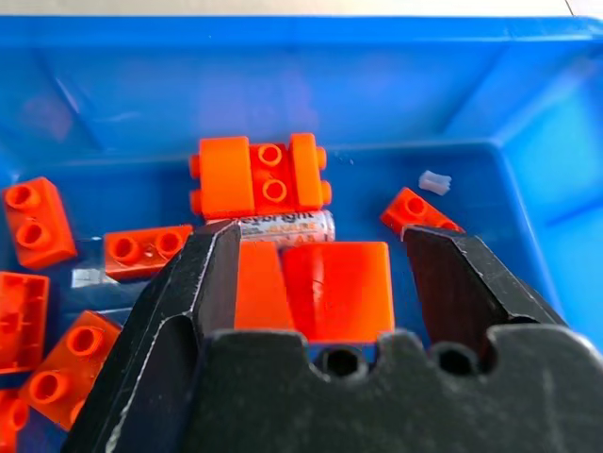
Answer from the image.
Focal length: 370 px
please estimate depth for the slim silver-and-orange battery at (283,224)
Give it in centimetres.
Close to 13 centimetres.

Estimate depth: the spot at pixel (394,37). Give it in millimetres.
Roughly 110 millimetres.

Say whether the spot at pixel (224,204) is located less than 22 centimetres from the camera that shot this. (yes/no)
yes

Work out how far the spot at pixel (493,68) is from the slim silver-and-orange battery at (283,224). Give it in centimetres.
Best guess: 9 centimetres.

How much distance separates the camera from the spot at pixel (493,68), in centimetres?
It's 13 centimetres away.

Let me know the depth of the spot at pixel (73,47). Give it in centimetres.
The spot at pixel (73,47) sits about 10 centimetres away.

